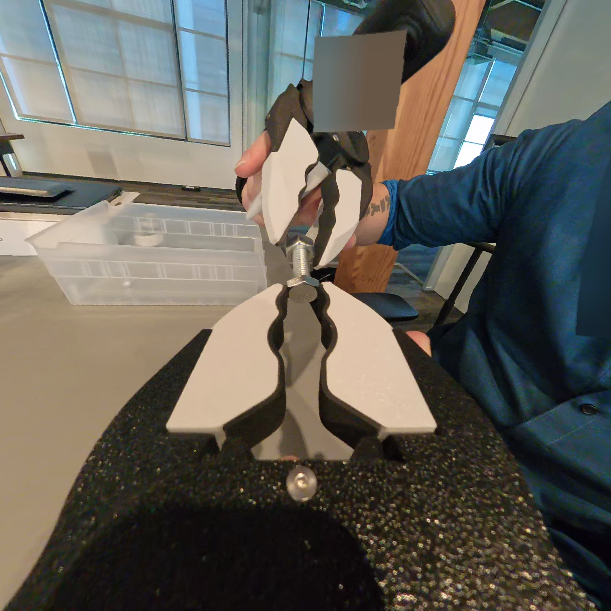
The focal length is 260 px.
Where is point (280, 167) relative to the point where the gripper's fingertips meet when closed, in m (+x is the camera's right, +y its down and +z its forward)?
(-0.014, -0.072, 0.010)

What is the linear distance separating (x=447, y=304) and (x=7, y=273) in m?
1.212

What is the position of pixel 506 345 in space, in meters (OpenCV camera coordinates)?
(0.264, 0.053, 0.336)

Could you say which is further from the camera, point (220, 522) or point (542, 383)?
point (542, 383)

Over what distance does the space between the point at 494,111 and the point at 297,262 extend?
228.88 inches

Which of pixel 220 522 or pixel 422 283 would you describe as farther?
pixel 422 283

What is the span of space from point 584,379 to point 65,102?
587.9 centimetres

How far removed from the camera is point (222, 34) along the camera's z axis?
143.88 inches

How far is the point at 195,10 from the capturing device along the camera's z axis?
11.424ft

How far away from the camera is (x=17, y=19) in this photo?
3.203 metres

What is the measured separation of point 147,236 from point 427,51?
1.733 feet

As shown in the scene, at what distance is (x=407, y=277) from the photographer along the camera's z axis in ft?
8.253

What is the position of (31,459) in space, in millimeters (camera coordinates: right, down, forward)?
(-223, 125, 208)

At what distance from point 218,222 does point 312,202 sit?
0.358 metres

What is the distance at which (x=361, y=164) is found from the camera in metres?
0.209

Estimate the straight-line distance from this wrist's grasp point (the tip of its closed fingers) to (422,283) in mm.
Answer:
2554

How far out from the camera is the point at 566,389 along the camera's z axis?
0.902 ft

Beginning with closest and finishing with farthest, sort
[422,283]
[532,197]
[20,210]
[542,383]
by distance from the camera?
[542,383] < [532,197] < [20,210] < [422,283]

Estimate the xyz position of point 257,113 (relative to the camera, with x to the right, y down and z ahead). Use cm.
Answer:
(-76.1, -303.6, 404.6)

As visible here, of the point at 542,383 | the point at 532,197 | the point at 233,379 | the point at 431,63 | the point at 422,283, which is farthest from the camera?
the point at 422,283

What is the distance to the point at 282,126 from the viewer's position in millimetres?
163

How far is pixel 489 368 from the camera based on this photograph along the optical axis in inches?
13.65

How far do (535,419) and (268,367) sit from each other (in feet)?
1.111

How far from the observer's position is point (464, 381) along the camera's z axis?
14.23 inches

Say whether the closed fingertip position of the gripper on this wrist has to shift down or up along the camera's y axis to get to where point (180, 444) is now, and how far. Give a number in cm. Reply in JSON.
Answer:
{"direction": "down", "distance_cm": 4.2}

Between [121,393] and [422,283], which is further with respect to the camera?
[422,283]

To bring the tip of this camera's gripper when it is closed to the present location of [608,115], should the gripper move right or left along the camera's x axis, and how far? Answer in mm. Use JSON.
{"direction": "right", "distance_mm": 331}
